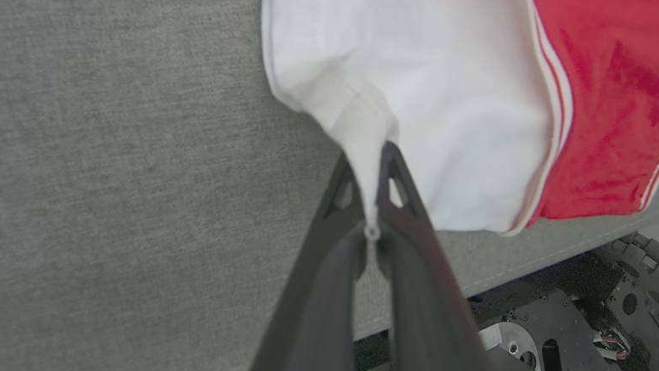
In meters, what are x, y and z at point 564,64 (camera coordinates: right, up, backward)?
(0.099, 0.051, -0.163)

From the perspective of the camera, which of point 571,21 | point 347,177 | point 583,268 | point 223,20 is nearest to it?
point 347,177

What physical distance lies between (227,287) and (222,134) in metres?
0.05

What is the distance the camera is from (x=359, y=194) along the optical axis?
8.6 centimetres

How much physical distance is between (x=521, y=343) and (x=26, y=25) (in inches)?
19.26

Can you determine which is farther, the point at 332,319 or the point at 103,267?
the point at 103,267

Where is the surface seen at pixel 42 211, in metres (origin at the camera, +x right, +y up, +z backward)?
(-0.085, -0.007, -0.128)

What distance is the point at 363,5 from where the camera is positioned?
13.4 centimetres

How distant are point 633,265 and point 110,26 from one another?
55.4 cm

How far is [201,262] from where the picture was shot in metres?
0.15

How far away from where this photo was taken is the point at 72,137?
12.5 centimetres

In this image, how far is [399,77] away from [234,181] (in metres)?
0.07

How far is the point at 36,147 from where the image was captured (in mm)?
122

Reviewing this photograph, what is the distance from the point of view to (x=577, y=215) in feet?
0.62

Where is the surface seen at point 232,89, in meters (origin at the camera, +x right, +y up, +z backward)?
(-0.032, 0.031, -0.134)

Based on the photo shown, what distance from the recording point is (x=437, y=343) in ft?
0.21

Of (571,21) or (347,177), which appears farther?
(571,21)

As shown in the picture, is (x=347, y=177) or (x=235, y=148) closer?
(x=347, y=177)

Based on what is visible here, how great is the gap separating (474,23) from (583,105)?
71mm

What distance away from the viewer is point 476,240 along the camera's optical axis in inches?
7.29

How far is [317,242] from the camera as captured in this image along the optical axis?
0.254 ft

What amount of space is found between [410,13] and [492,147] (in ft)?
0.19

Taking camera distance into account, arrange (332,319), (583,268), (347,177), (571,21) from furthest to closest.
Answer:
(583,268)
(571,21)
(347,177)
(332,319)
